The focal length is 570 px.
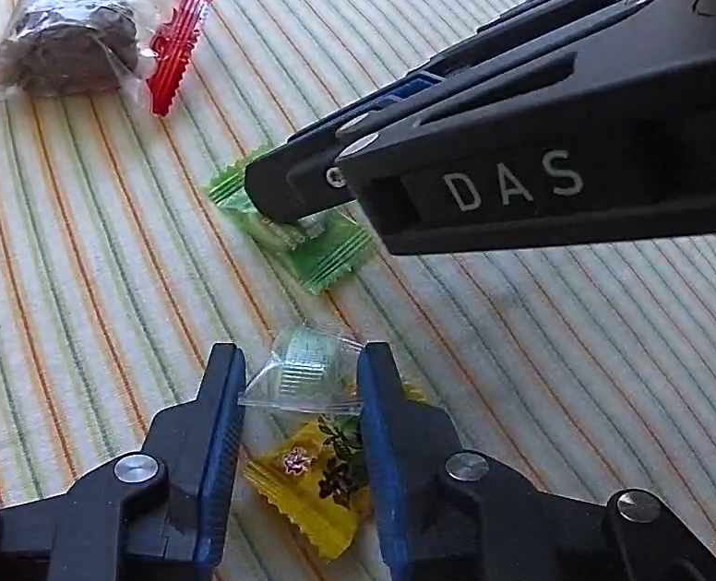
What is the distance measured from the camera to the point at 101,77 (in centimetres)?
15.7

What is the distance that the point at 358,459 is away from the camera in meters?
0.121

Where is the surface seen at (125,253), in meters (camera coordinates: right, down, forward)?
(-0.061, -0.009, 0.141)

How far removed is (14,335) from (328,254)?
0.278 feet

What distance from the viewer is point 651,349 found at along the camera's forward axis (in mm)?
162

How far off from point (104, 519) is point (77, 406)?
5.9 cm

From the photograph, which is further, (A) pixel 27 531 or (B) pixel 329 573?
(B) pixel 329 573

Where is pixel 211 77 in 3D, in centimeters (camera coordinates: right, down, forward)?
(-5.0, -7.3, 18.1)

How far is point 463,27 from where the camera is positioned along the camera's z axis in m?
0.229

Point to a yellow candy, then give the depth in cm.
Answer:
(316, 480), 11.7 cm

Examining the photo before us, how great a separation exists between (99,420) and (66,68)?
0.109 metres

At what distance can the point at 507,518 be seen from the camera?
0.073 metres

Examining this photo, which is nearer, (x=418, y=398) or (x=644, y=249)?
(x=418, y=398)

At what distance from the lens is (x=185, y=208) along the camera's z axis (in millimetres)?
153

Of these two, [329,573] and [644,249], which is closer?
[329,573]

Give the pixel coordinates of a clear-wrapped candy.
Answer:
(303, 358)

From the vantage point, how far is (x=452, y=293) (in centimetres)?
15.6

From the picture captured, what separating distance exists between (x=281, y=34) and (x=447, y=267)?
113 millimetres

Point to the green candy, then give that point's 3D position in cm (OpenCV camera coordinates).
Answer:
(324,250), at (-0.9, -1.1, 15.2)

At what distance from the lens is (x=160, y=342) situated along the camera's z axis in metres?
0.132
